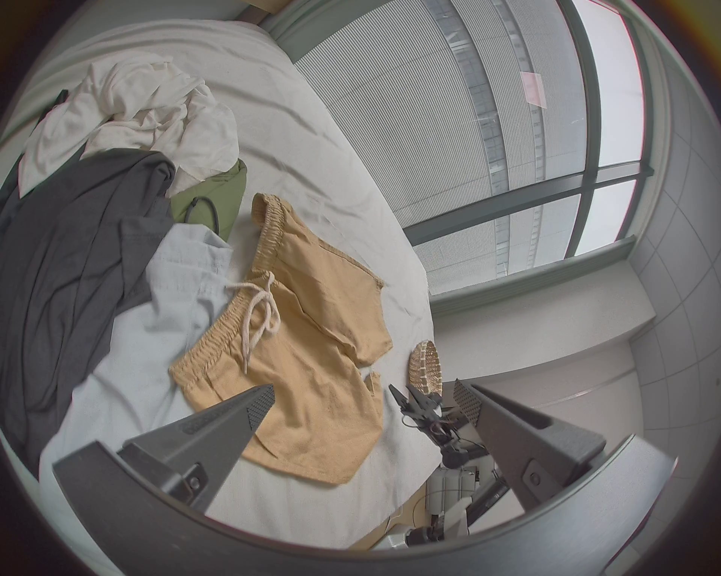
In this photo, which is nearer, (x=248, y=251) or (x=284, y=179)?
(x=248, y=251)

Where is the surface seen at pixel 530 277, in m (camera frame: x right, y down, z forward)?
(1.706, -0.115, 1.562)

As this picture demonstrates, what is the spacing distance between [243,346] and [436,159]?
137.4 cm

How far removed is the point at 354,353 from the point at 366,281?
9.74 inches

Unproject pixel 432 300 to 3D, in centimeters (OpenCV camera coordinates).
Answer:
(76.5, 12.6, 200.0)

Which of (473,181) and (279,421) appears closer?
(279,421)

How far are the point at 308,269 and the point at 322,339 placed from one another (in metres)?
0.121

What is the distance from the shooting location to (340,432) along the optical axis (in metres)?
0.303

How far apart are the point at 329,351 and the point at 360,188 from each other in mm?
699

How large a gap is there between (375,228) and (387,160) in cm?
63.5

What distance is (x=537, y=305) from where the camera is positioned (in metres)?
1.651

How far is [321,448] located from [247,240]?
35.3cm

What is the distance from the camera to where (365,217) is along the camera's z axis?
2.328 feet

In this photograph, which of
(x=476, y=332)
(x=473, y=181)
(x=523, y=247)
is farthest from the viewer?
(x=476, y=332)

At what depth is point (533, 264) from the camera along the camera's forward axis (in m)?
1.589

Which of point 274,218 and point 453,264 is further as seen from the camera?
point 453,264

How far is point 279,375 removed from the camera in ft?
0.747

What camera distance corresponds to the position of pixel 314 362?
30.7cm

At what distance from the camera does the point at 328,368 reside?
32.6 cm

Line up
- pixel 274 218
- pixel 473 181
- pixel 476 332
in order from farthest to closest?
pixel 476 332 → pixel 473 181 → pixel 274 218

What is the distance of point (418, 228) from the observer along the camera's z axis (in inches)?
58.14

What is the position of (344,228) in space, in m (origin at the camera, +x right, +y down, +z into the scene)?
(-0.046, -0.169, 0.525)

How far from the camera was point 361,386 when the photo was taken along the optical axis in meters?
0.361
